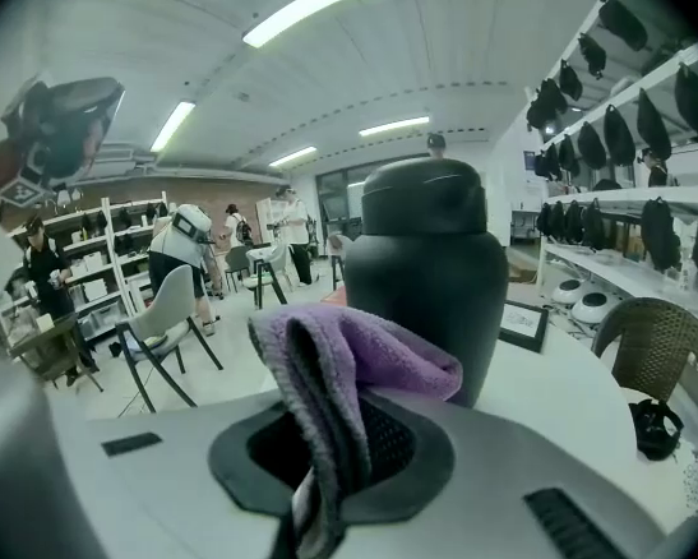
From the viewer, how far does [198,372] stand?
1.134 metres

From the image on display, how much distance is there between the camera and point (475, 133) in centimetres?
327.7

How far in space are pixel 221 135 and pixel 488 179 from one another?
17.521ft

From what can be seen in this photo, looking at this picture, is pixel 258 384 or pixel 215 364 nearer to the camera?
pixel 258 384

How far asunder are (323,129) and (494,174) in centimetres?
360.4

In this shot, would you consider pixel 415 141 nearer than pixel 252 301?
No

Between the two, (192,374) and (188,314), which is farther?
(192,374)

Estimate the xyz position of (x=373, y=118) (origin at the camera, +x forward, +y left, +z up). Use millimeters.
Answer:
(2900, -463, 2908)

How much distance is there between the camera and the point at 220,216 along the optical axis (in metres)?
3.910

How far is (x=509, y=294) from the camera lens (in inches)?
74.82

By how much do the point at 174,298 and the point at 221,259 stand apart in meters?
3.141

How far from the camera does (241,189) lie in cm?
442.0

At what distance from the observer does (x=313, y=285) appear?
10.157 feet

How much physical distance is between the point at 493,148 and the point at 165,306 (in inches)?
218.30

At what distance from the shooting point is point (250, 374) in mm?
1146

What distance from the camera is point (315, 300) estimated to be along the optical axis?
7.914ft

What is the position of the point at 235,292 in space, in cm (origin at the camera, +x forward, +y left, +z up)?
(313.8, 204.9, -22.9)
